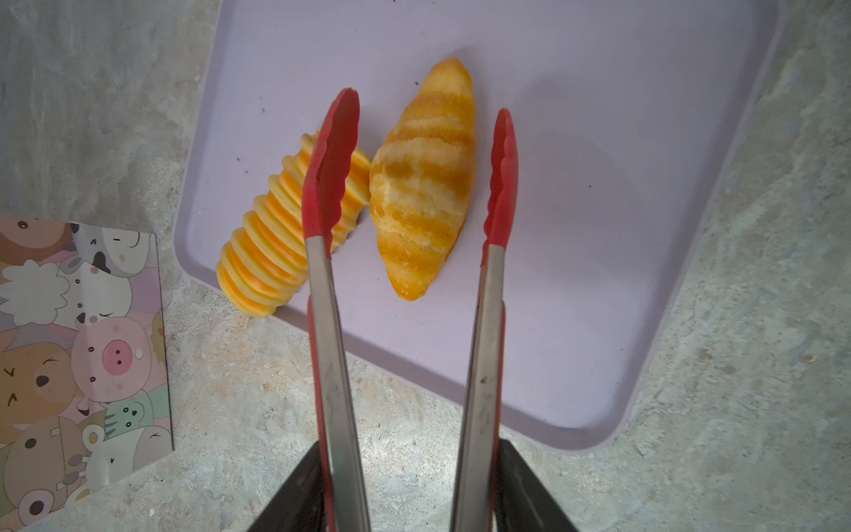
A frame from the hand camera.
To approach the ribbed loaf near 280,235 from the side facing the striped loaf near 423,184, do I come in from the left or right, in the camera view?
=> Right
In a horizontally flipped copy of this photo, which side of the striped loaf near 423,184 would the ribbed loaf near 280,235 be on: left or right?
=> Right
